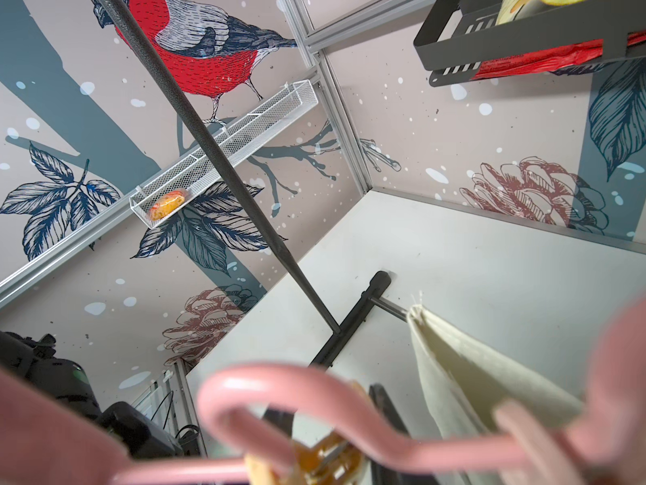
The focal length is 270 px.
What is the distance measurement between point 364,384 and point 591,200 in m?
0.500

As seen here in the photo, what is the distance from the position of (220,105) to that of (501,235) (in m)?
0.670

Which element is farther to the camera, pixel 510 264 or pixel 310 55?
pixel 310 55

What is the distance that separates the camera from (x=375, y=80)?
651 millimetres

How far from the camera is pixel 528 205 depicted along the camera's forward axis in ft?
1.824

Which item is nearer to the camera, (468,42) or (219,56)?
(468,42)

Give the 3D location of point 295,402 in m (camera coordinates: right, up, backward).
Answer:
(-0.007, -0.041, -0.075)

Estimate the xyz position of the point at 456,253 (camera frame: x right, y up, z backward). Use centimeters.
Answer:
(28.2, -2.1, -56.7)

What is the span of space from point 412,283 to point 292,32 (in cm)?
63.1

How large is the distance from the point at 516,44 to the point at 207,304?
2.544 feet

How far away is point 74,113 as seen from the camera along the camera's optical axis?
19.84 inches

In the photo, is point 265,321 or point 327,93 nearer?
point 265,321

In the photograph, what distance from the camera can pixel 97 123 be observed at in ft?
1.723

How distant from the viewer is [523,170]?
1.734 ft

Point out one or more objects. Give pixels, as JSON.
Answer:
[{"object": "canvas glove", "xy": [463, 378]}, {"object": "pink hanger", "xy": [316, 391]}]

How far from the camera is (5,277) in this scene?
51.1 cm

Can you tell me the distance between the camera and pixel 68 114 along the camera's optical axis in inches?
19.65

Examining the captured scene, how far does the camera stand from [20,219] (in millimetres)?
503
